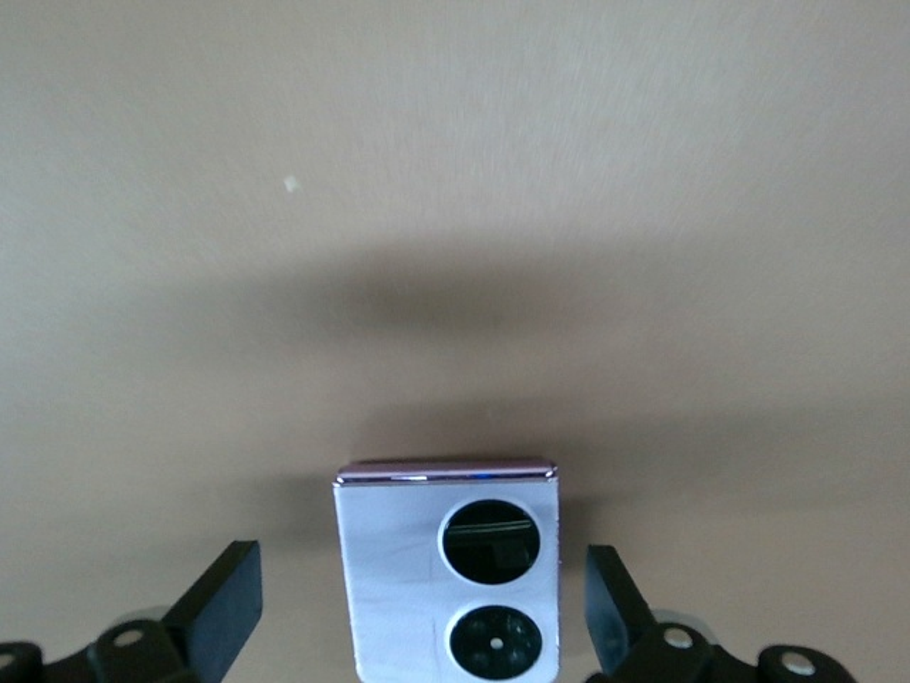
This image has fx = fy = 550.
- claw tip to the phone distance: 1.4 cm
